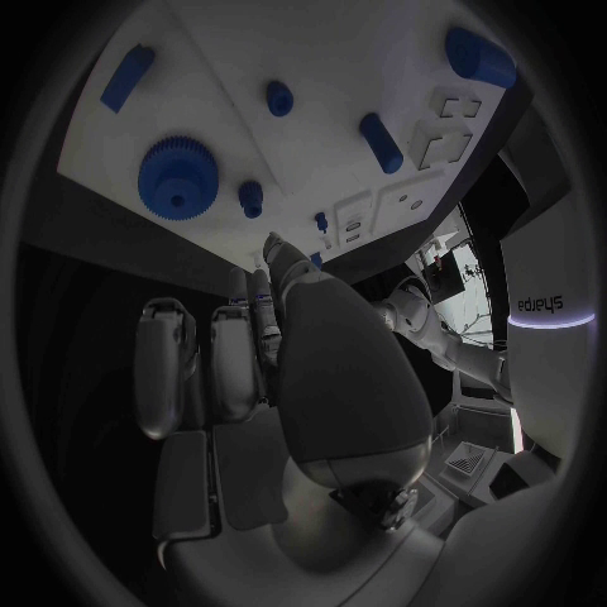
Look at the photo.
From this vantage point, how far off is the point at (x=348, y=225)? roughly 0.239 m
Please give distance of the point at (x=401, y=144) from the point at (x=325, y=135). roughly 0.096 m
Camera-to-point at (x=380, y=192) range? roughly 0.194 m
